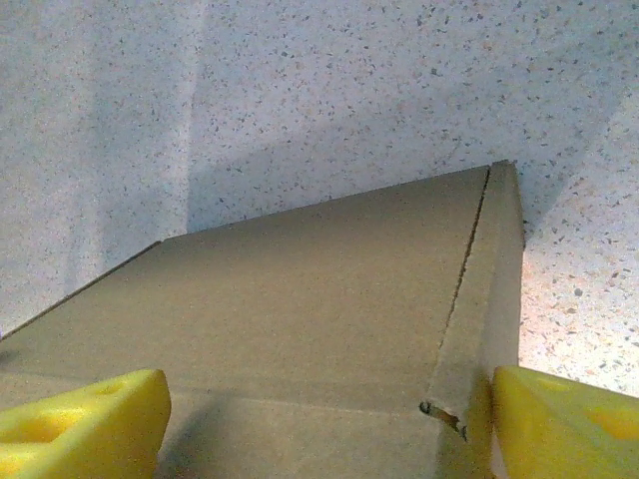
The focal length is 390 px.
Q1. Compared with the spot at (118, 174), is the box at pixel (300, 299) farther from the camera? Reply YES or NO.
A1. NO

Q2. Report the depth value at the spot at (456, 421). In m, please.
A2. 0.072 meters

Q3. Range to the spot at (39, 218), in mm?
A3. 497 millimeters

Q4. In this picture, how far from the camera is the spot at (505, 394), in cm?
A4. 8.5 centimeters

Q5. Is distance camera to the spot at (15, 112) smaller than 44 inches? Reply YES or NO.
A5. YES

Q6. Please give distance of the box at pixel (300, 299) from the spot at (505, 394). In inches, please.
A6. 2.9 inches

